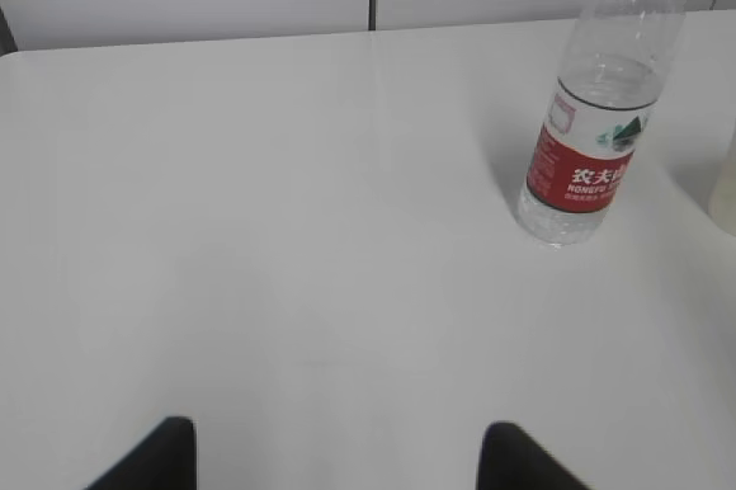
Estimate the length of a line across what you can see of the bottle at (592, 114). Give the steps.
Actual span ~ 5.9 cm
Edges: (551, 101), (644, 130)
Apparent span = sqrt((644 - 551)**2 + (130 - 101)**2) = 97 px
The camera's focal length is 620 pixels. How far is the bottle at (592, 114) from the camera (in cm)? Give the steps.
Depth = focal length * actual span / apparent span = 620 * 5.9 / 97 = 37.7 cm
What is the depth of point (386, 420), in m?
0.37
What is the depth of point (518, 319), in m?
0.42
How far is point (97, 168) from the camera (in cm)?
53.0
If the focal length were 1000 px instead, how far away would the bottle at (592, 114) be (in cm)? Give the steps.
Depth = focal length * actual span / apparent span = 1000 * 5.9 / 97 = 60.8 cm
